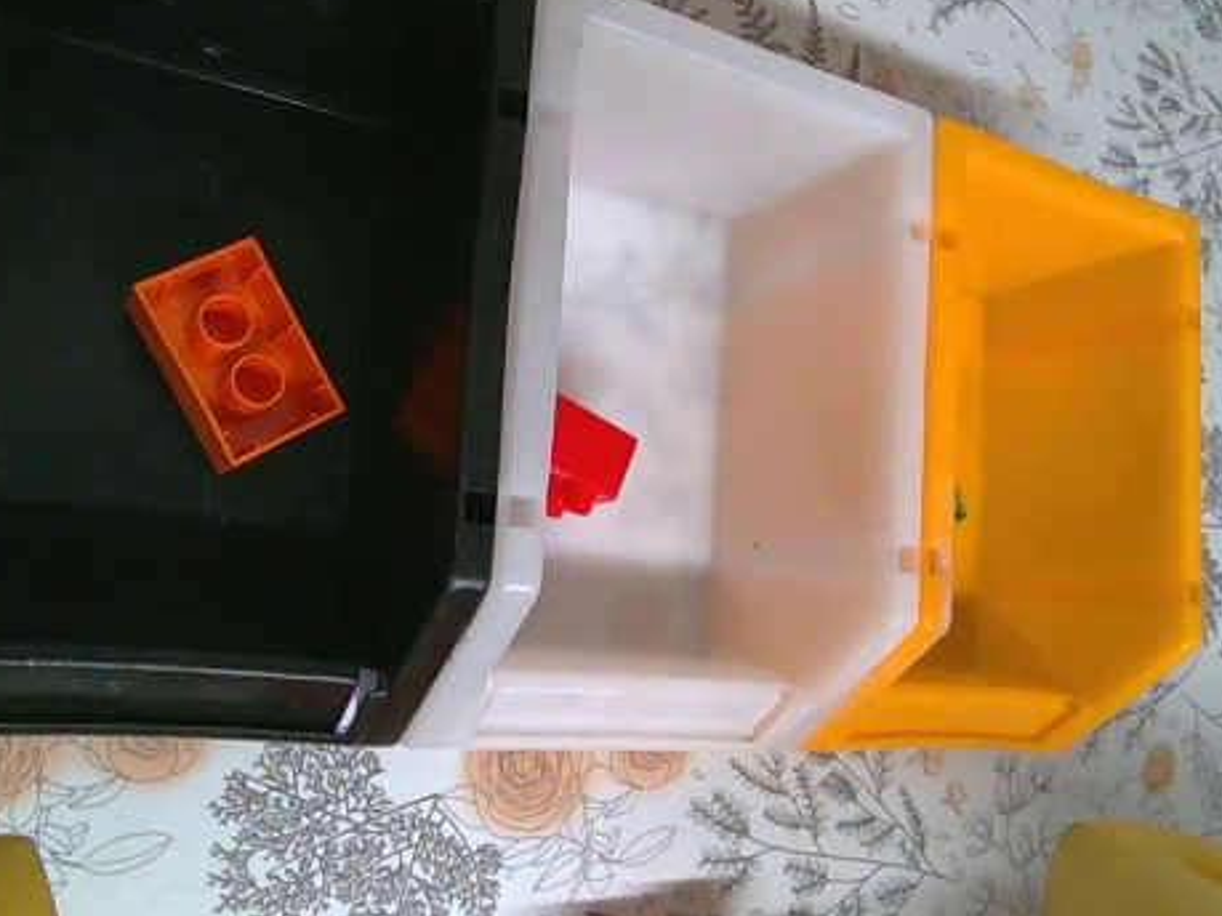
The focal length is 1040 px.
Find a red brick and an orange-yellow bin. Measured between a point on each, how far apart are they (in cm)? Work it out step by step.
Red brick: pixel (587, 454), depth ≈ 28.0 cm
Orange-yellow bin: pixel (1079, 390), depth ≈ 35.5 cm
Gap across the image ≈ 17.6 cm
Depth gap = 35.5 − 28.0 = 7.5 cm
Total distance = √(gap across the image² + depth gap²) = √(17.6² + 7.5²) = 19.1 cm
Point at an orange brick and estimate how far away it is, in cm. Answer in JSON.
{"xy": [230, 352], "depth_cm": 25.2}
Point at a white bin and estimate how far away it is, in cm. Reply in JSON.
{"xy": [733, 307], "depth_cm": 34.0}
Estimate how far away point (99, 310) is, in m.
0.26
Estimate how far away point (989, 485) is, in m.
0.39
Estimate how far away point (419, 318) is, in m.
0.25
